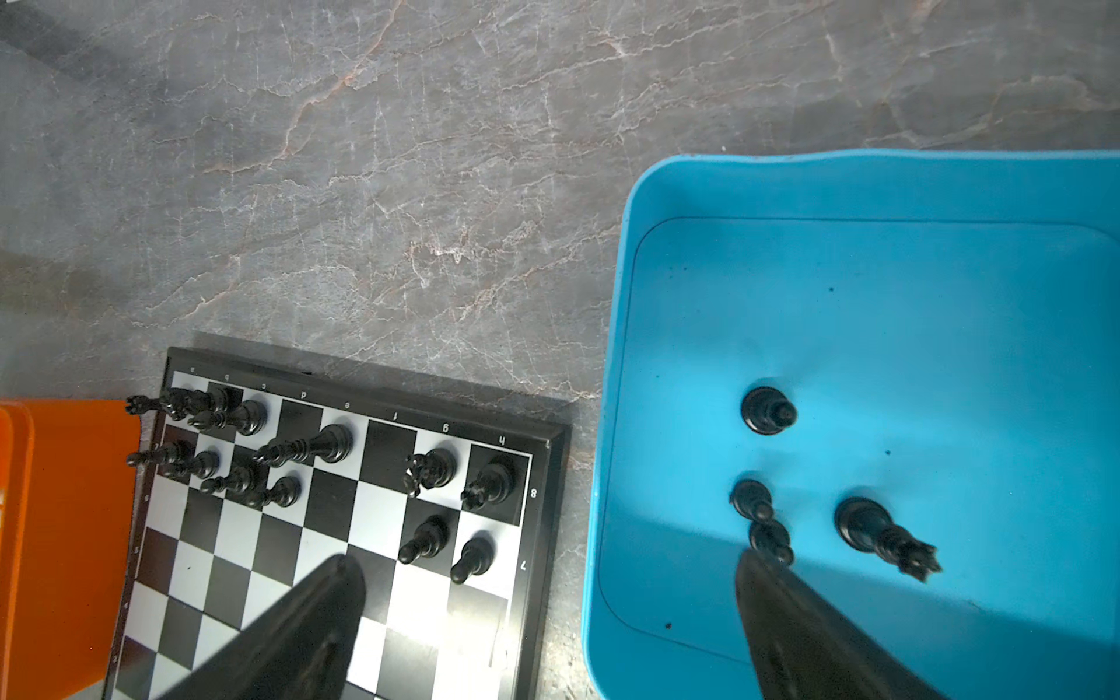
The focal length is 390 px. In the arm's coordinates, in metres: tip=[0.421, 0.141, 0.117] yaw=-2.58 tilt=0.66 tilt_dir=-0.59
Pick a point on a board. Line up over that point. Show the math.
Board: at (449, 640)
Going straight down, the gripper lands at: (582, 518)
Gap right in the picture ≈ -0.076 m
Gap up in the picture ≈ -0.069 m
Picture right, in the arm's axes = (cos(yaw), sin(yaw)) = (cos(-2.58), sin(-2.58)) = (-0.846, -0.533)
Picture up, in the arm's axes = (-sin(yaw), cos(yaw)) = (0.533, -0.846)
Move = gap right × picture right + gap up × picture up = -0.076 × (-0.846, -0.533) + (-0.069) × (0.533, -0.846) = (0.028, 0.099) m
Goal = tip + move = (0.421, 0.141) + (0.028, 0.099) = (0.449, 0.240) m
Length of the move = √(0.028² + 0.099²) = 0.103 m
Already lined up (within 0.02 m)? 0.103 ≥ 0.02, so no
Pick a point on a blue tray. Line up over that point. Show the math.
Blue tray: at (888, 283)
Going straight down, the gripper lands at: (582, 518)
Gap right in the picture ≈ 0.122 m
Gap up in the picture ≈ 0.085 m
Picture right, in the arm's axes = (cos(yaw), sin(yaw)) = (cos(-2.58), sin(-2.58)) = (-0.846, -0.533)
Picture up, in the arm's axes = (-sin(yaw), cos(yaw)) = (0.533, -0.846)
Move = gap right × picture right + gap up × picture up = 0.122 × (-0.846, -0.533) + 0.085 × (0.533, -0.846) = (-0.058, -0.137) m
Goal = tip + move = (0.421, 0.141) + (-0.058, -0.137) = (0.363, 0.004) m
Length of the move = √((-0.058)² + (-0.137)²) = 0.149 m
Already lined up (within 0.02 m)? 0.149 ≥ 0.02, so no
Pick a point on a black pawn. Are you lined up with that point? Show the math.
Black pawn: at (476, 560)
Going straight down, the gripper lands at: (582, 518)
Gap right in the picture ≈ -0.058 m
Gap up in the picture ≈ -0.030 m
Picture right, in the arm's axes = (cos(yaw), sin(yaw)) = (cos(-2.58), sin(-2.58)) = (-0.846, -0.533)
Picture up, in the arm's axes = (-sin(yaw), cos(yaw)) = (0.533, -0.846)
Move = gap right × picture right + gap up × picture up = -0.058 × (-0.846, -0.533) + (-0.030) × (0.533, -0.846) = (0.033, 0.056) m
Goal = tip + move = (0.421, 0.141) + (0.033, 0.056) = (0.454, 0.197) m
Length of the move = √(0.033² + 0.056²) = 0.065 m
Lined up (within 0.02 m)? 0.065 ≥ 0.02, so no
